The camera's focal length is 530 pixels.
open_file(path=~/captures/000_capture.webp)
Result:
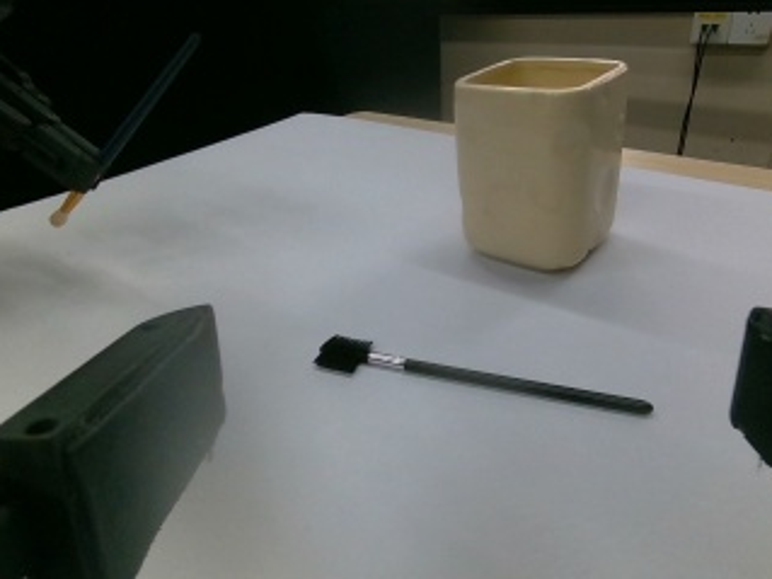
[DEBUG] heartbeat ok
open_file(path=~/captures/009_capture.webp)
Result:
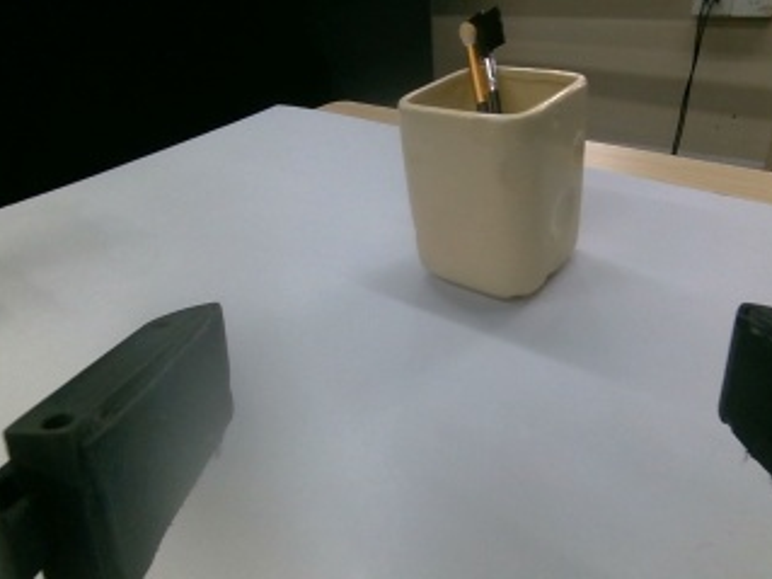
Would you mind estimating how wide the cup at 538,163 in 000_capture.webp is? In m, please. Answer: Around 0.10 metres across.
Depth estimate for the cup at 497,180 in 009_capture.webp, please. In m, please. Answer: 0.26 metres from the camera.
